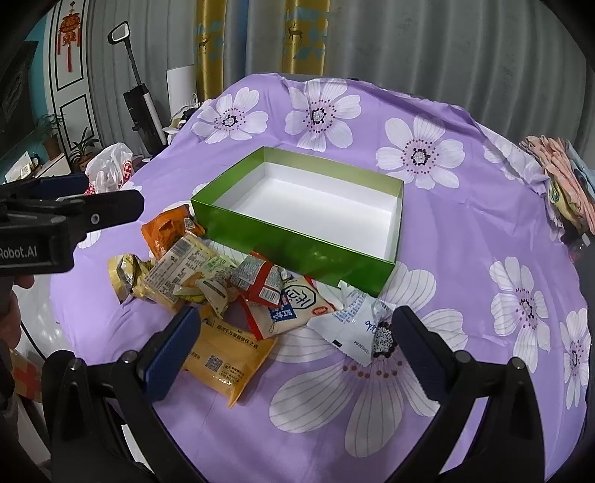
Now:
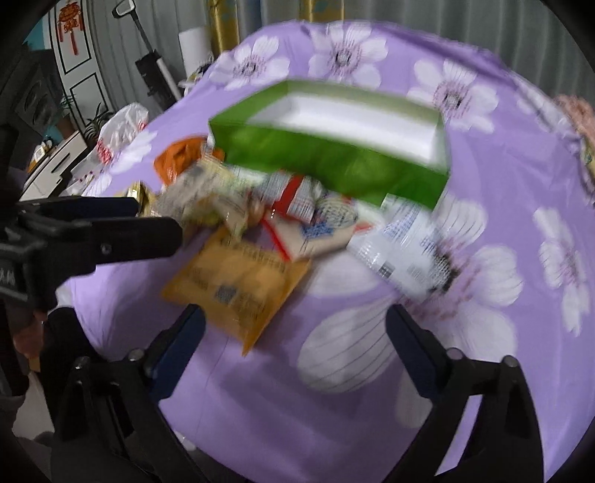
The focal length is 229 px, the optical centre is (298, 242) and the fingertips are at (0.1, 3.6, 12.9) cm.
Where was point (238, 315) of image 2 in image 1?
[224, 379]
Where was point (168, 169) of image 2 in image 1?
[156, 240]
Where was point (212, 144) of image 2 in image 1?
[193, 216]
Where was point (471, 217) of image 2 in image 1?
[421, 285]
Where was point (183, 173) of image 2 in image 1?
[169, 249]
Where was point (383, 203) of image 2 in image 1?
[339, 284]
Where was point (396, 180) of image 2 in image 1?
[352, 264]
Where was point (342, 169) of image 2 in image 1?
[306, 252]
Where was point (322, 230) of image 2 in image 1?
[286, 311]
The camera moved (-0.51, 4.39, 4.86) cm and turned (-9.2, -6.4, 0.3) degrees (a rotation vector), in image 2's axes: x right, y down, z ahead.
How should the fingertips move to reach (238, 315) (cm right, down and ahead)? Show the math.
Match in image 1: (224, 379)
Lens distortion: too large to triangulate
Estimated depth ≈ 13.9 cm
Right of the camera ≈ -3.9 cm
Down from the camera ≈ 4.7 cm
Offset = (right, down, depth) - fingertips = (-3.9, 4.7, 13.9) - (0.1, 3.6, 12.9) = (-4.0, 1.1, 1.0) cm
Between the fingers? maybe
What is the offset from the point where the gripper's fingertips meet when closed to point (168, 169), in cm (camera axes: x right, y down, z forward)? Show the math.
Match in image 1: (156, 240)
Lens distortion: too large to triangulate
Estimated depth ≈ 24.7 cm
Right of the camera ≈ -16.6 cm
Down from the camera ≈ -9.4 cm
Offset = (right, down, depth) - fingertips = (-16.6, -9.4, 24.7) - (0.1, 3.6, 12.9) = (-16.7, -13.0, 11.8) cm
Between the fingers? no
